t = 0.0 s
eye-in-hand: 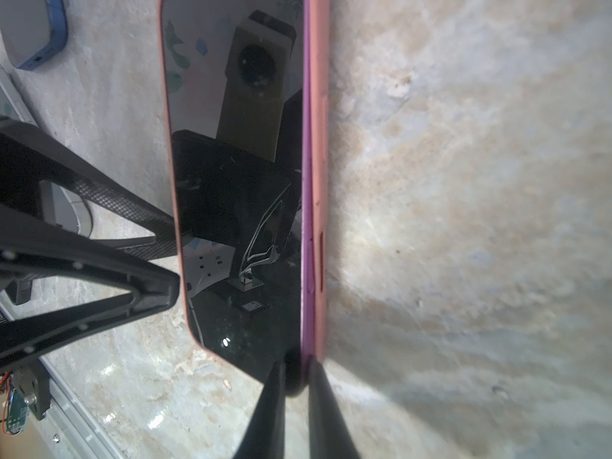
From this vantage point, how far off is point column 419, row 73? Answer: approx. 7.5 centimetres
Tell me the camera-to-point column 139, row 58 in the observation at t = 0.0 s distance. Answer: approx. 12.4 centimetres
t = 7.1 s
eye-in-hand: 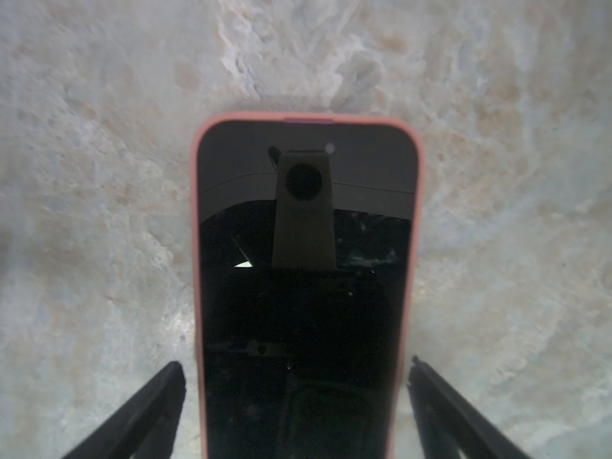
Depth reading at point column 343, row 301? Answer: approx. 9.3 centimetres
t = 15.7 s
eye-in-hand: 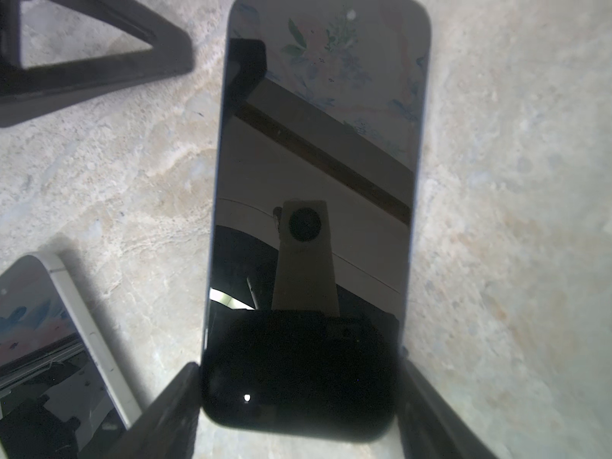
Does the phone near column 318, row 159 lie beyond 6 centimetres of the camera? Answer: yes
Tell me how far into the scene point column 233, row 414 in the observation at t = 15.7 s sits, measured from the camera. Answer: approx. 8.6 centimetres
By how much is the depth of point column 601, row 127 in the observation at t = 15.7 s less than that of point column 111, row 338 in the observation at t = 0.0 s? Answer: 9.7 centimetres
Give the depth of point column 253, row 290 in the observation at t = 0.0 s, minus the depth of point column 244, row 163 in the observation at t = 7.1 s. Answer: 2.0 centimetres
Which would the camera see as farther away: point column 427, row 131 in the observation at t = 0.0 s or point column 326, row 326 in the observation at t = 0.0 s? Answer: point column 326, row 326 in the observation at t = 0.0 s
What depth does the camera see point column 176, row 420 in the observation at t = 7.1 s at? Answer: approx. 8.6 centimetres
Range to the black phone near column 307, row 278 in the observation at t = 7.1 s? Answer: approx. 9.0 centimetres
